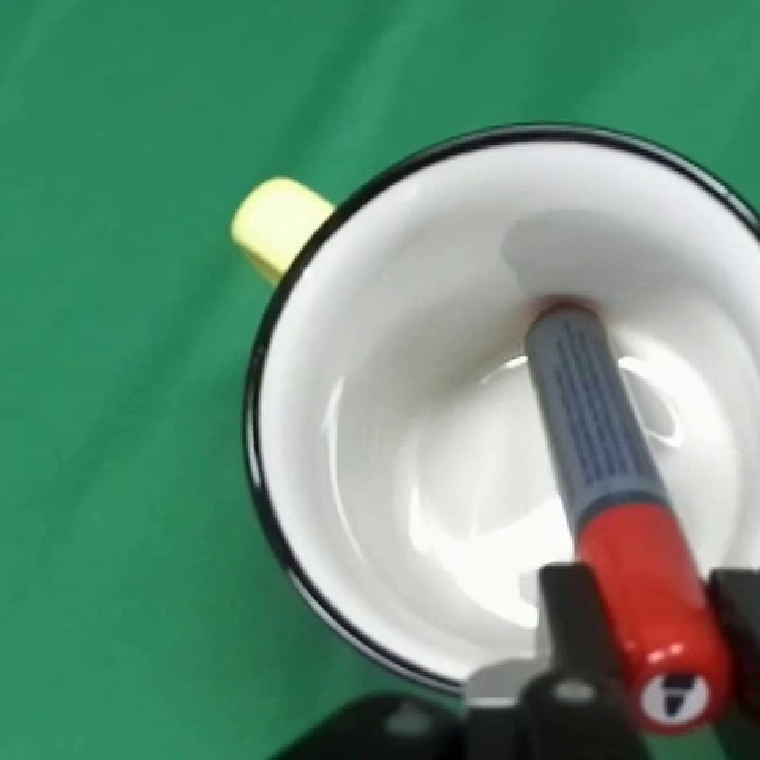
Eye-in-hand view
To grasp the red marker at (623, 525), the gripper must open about 1.5 cm.
